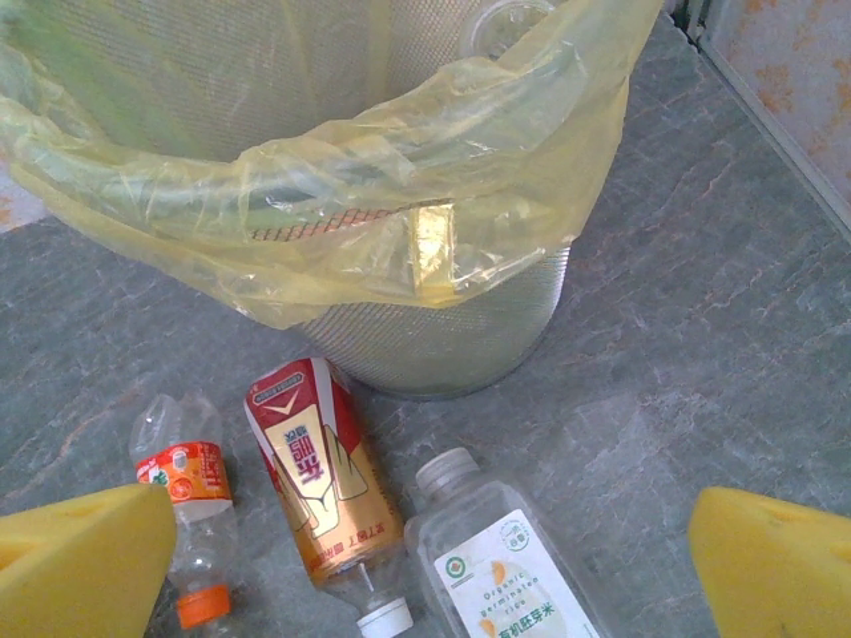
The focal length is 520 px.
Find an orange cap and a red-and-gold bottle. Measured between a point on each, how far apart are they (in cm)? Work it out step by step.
Orange cap: pixel (204, 606), depth ≈ 32.9 cm
Red-and-gold bottle: pixel (321, 485), depth ≈ 31.9 cm
Difference across the image ≈ 11.2 cm
Depth difference = 32.9 − 31.9 = 1.0 cm
Total distance = √(difference across the image² + depth difference²) = √(11.2² + 1.0²) = 11.2 cm
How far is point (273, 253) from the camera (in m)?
0.157
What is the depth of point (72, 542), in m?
0.068
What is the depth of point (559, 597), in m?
0.279
